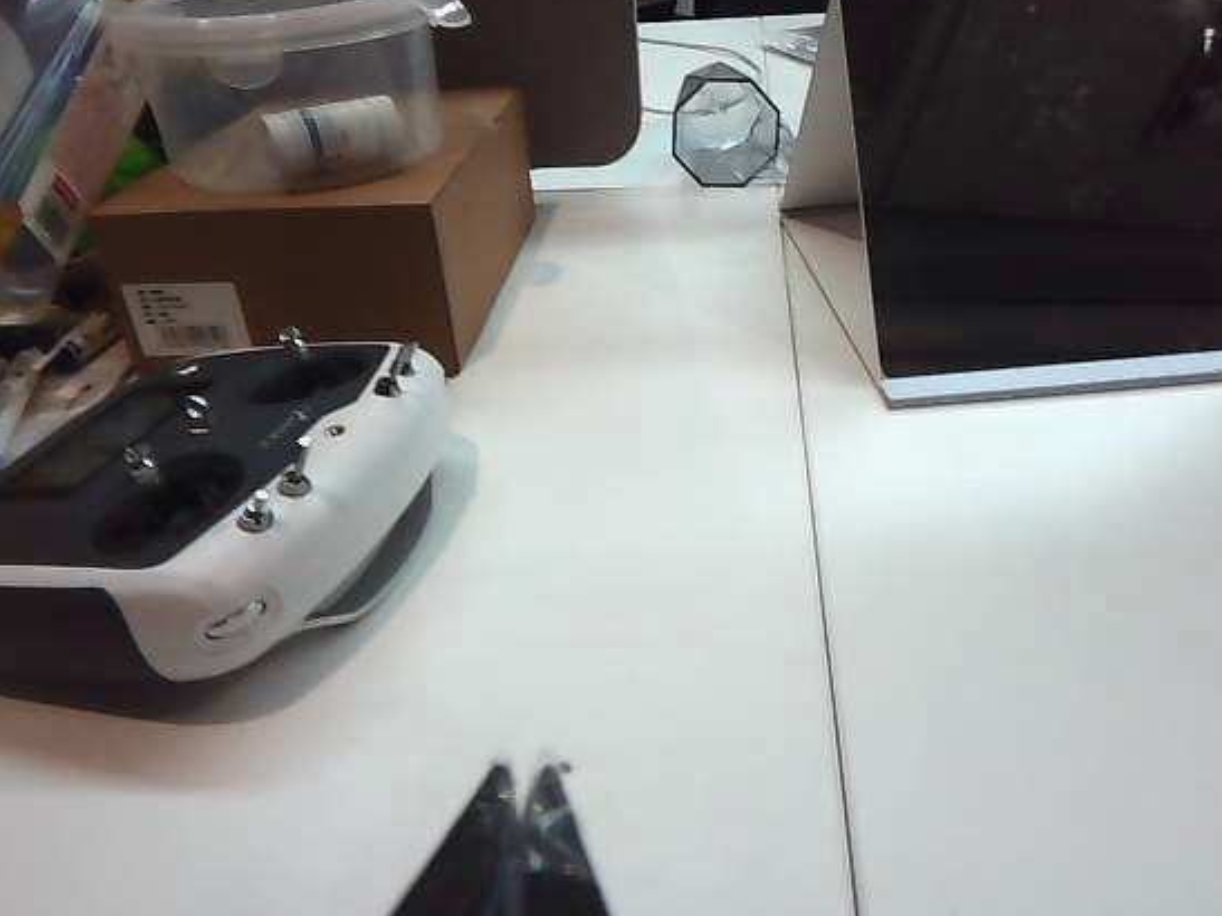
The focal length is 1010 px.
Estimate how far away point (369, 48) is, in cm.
49.7
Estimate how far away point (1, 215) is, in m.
0.417
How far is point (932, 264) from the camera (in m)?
0.484
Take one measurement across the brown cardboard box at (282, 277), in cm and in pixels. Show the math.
Real size ≈ 26.7 cm
Opposite edges: (121, 322), (532, 210)
Size in pixels = sqrt((532 - 121)^2 + (322 - 210)^2) = 426 px
